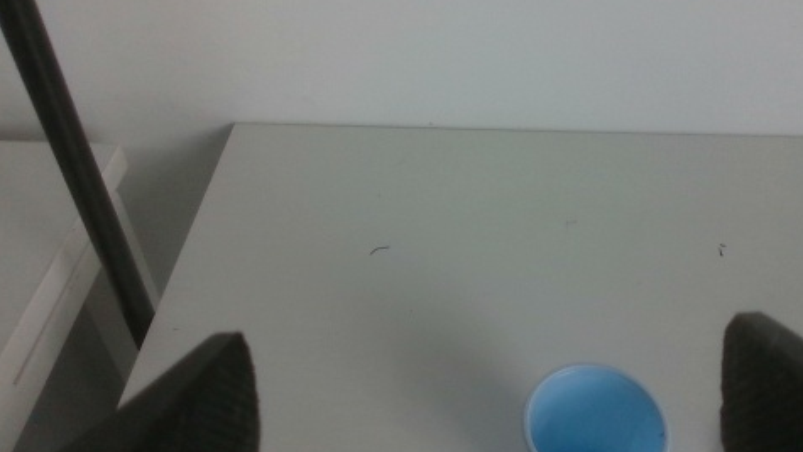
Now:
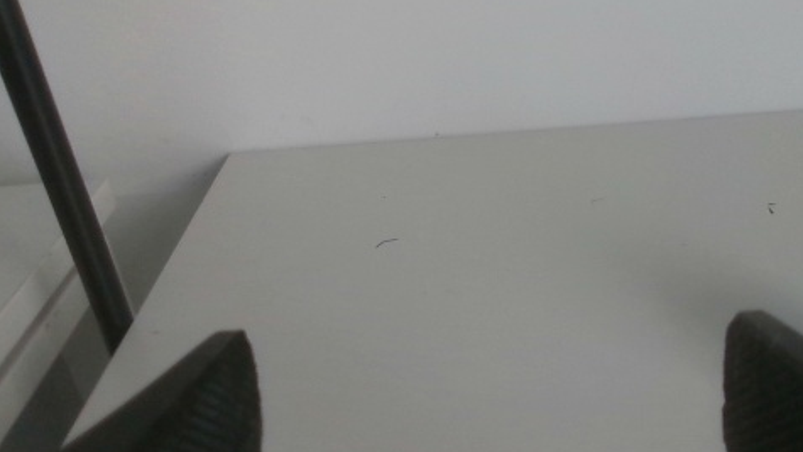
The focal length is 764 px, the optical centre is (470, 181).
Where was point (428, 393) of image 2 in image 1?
[409, 416]
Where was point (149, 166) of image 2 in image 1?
[157, 127]
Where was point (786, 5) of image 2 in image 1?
[770, 44]
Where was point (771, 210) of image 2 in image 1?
[723, 248]
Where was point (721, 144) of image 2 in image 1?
[691, 165]
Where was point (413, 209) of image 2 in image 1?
[405, 211]
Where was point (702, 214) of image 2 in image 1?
[662, 245]
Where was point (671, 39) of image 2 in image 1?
[659, 63]
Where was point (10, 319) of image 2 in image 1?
[41, 296]
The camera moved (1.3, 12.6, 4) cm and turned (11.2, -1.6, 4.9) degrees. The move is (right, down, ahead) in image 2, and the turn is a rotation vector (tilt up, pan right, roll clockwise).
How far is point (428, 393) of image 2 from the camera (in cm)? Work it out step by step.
Same point in image 1: (409, 416)
Lens distortion: small
With the camera's turn undone = (409, 416) rotated by (-11.2, 1.6, -4.9) degrees = (455, 596)
Disparity in y = 596 - 393 = 203 px
Pixels from centre = 596 - 181 = 415 px
Depth = (focal length * move down - pixels from centre * move ahead) / disparity = (764 * 12.6 - 415 * 4) / 203 = (9626.4 - 1660) / 203 = 7966.4 / 203 = 39.2 cm
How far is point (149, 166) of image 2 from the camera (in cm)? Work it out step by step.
Same point in image 1: (157, 127)
Lens distortion: small
With the camera's turn undone = (157, 127) rotated by (-11.2, 1.6, -4.9) degrees = (182, 303)
Disparity in y = 303 - 166 = 137 px
Pixels from centre = 303 - 181 = 122 px
Depth = (focal length * move down - pixels from centre * move ahead) / disparity = (764 * 12.6 - 122 * 4) / 137 = (9626.4 - 488) / 137 = 9138.4 / 137 = 66.7 cm
